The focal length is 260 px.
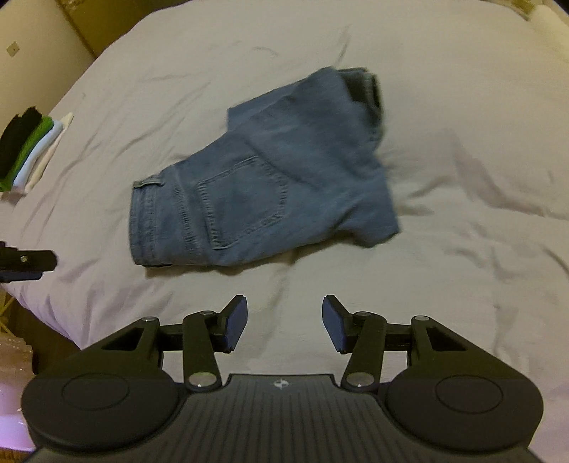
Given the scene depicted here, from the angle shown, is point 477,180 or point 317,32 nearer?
point 477,180

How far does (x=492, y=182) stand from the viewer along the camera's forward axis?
289mm

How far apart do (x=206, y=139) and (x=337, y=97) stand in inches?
10.11

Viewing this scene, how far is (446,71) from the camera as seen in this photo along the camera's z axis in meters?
0.329

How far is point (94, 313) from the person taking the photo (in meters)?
0.354

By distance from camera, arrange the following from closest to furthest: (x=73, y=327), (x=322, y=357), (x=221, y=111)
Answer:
(x=322, y=357) < (x=73, y=327) < (x=221, y=111)

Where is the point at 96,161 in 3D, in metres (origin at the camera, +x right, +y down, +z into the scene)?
(-0.450, -0.199, 0.514)

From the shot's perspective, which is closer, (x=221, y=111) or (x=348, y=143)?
(x=348, y=143)

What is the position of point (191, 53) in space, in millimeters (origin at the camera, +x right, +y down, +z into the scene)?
(-264, -556, 609)

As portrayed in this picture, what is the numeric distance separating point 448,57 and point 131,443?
1.963ft

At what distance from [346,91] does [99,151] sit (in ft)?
1.922

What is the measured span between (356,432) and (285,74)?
602 mm

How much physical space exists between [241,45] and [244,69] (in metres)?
0.142

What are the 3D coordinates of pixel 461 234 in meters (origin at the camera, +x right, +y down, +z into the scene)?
(0.247, -0.012, 0.307)

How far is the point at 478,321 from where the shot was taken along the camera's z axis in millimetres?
247

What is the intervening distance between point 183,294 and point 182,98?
1.511ft

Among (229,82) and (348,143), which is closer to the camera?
(348,143)

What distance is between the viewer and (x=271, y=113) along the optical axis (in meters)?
0.384

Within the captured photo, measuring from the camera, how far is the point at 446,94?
0.319 meters

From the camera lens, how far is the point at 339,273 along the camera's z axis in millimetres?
318

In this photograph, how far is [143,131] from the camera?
1.687 ft

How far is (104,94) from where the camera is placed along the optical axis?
642 millimetres

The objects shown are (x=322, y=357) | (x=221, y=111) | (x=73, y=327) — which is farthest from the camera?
(x=221, y=111)
